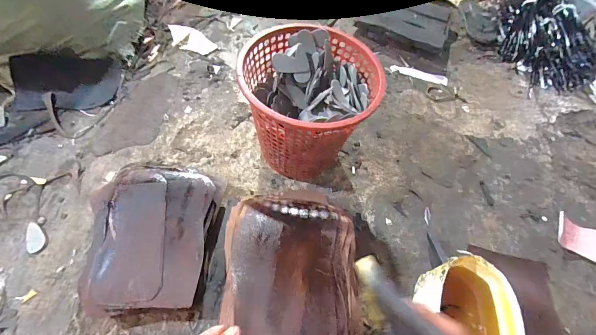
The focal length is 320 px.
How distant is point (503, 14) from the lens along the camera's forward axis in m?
1.058

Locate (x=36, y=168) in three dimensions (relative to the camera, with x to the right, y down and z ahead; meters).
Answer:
(-0.596, 0.001, 0.726)

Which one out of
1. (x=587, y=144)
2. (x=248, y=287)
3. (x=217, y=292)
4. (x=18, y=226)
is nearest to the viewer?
(x=248, y=287)

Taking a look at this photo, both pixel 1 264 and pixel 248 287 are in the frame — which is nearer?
pixel 248 287

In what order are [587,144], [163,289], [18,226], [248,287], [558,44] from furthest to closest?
[558,44]
[587,144]
[18,226]
[163,289]
[248,287]

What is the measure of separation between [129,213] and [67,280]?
162 millimetres

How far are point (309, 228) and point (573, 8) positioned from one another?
1152 millimetres

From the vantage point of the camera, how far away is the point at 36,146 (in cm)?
75.3

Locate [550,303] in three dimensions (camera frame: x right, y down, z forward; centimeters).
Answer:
(47.3, 25.4, 59.6)

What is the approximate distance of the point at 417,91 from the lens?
0.896m

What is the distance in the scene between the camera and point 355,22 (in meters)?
0.993

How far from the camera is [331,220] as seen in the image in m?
0.520

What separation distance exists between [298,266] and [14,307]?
20.66 inches

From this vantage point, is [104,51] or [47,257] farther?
[104,51]

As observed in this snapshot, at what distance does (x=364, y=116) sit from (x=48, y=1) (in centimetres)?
80.1

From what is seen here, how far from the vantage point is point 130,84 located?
0.863 meters

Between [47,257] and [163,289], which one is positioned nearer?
[163,289]

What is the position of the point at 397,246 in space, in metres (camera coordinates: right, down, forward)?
(0.200, 0.158, 0.640)

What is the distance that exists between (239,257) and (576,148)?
870mm

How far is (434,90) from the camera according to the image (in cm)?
90.5

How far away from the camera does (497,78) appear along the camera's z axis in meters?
0.949

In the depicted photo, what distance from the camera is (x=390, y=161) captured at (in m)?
0.756

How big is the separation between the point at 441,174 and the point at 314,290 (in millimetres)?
436
